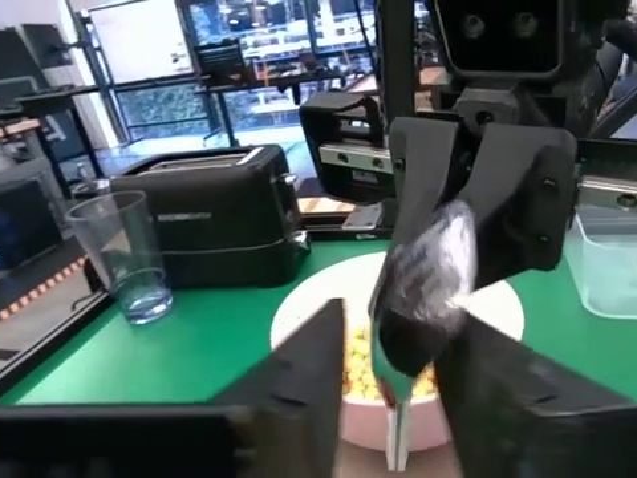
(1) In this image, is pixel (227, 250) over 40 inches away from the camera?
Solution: no
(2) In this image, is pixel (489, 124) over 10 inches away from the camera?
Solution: no
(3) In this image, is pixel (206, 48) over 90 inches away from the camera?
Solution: yes
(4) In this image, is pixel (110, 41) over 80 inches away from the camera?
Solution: yes
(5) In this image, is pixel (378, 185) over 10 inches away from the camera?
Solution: no
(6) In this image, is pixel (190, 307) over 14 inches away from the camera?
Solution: yes
